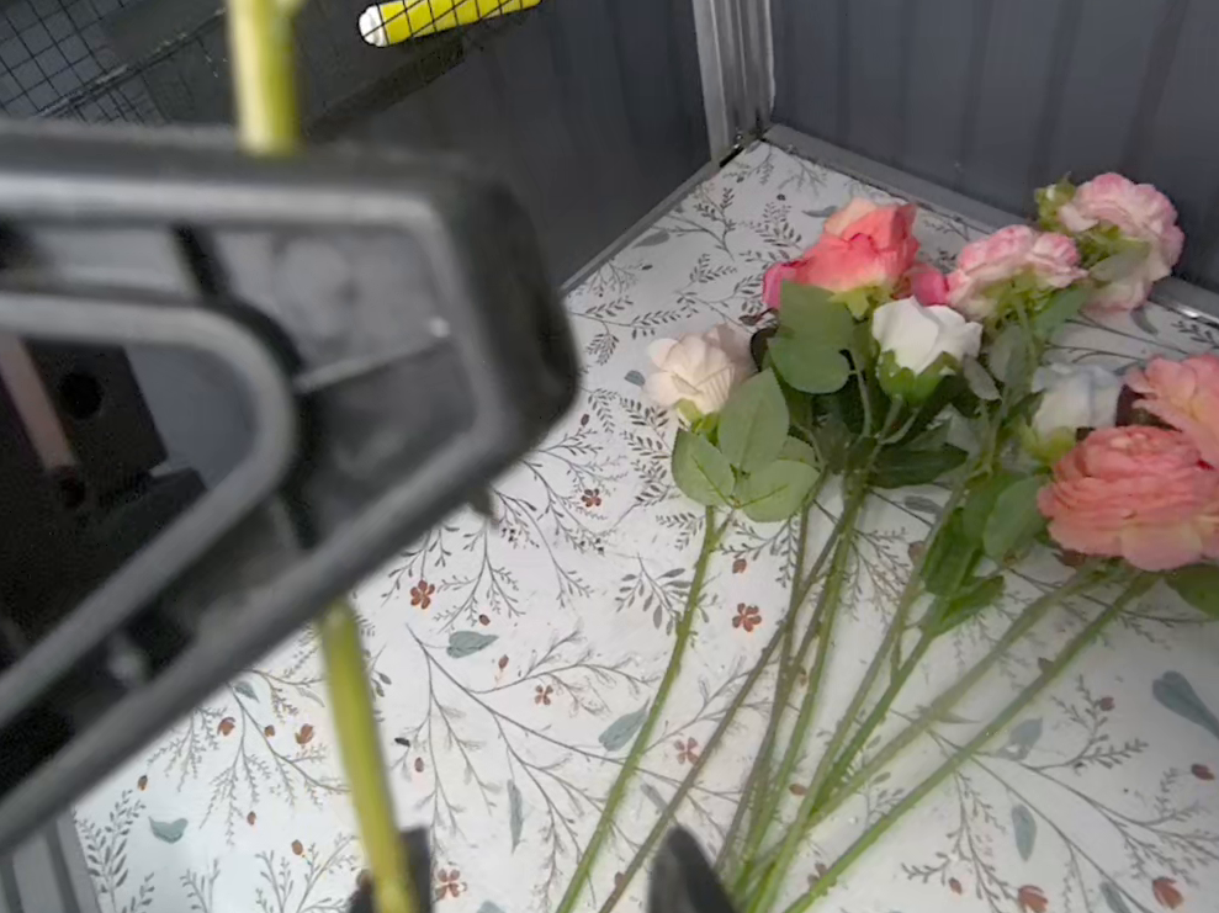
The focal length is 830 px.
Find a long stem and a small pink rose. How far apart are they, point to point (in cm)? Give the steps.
Long stem: at (715, 526), depth ~ 51.8 cm
Small pink rose: at (1134, 500), depth ~ 37.8 cm
Offset across the image ~ 16.6 cm
Depth offset = 51.8 - 37.8 = 14.0 cm
Straight-line distance = sqrt(offset across the image**2 + depth offset**2) = sqrt(16.6**2 + 14.0**2) = 21.7 cm
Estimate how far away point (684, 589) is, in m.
0.498
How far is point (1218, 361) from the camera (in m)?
0.395
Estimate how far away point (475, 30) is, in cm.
41.2
